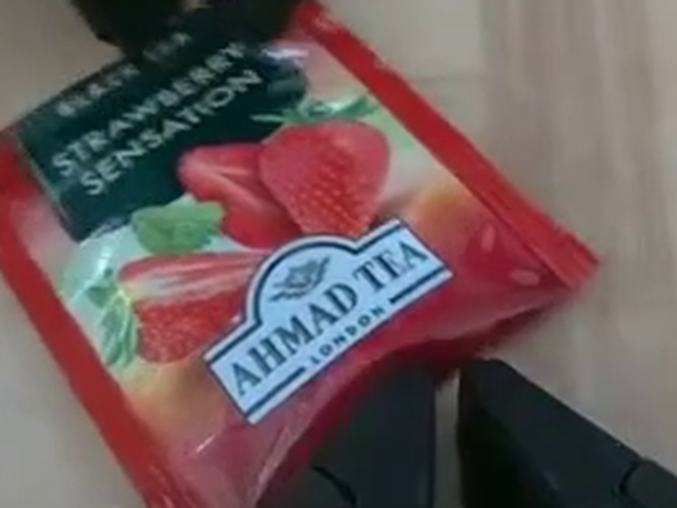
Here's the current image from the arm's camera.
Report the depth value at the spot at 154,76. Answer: Approximately 12.5 cm.
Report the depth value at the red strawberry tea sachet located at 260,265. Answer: Approximately 11.0 cm.
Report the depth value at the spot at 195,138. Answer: Approximately 11.9 cm.
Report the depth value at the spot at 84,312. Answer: Approximately 11.0 cm.
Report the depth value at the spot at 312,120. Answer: Approximately 11.9 cm.
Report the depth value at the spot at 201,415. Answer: Approximately 10.2 cm.
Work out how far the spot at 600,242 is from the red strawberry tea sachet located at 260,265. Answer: It's about 4.5 cm.
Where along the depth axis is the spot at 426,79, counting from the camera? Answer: It's roughly 12.2 cm from the lens.
